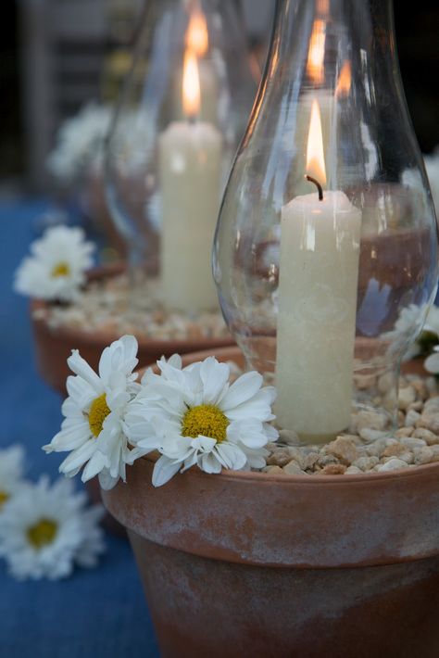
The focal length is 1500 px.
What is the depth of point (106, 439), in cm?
64.2
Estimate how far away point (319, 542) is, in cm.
62.2
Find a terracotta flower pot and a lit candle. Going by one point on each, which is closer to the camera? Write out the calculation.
Terracotta flower pot: at (97, 342), depth ≈ 83.6 cm
Lit candle: at (318, 304), depth ≈ 69.0 cm
Comparison: 69.0 < 83.6
Closer: lit candle
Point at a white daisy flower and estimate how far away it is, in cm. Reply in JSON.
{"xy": [98, 415], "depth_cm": 65.8}
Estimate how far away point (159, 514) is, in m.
0.64
